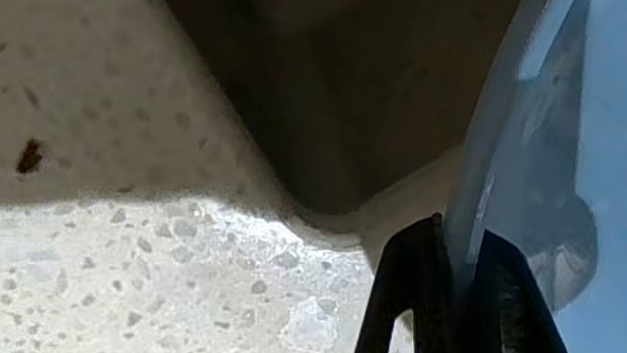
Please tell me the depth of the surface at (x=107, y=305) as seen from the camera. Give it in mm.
185 mm

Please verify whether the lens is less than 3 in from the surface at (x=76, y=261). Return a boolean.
false

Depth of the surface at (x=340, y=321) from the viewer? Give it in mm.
195 mm

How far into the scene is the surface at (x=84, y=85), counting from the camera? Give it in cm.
17.1 cm

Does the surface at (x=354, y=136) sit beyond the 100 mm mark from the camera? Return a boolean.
true

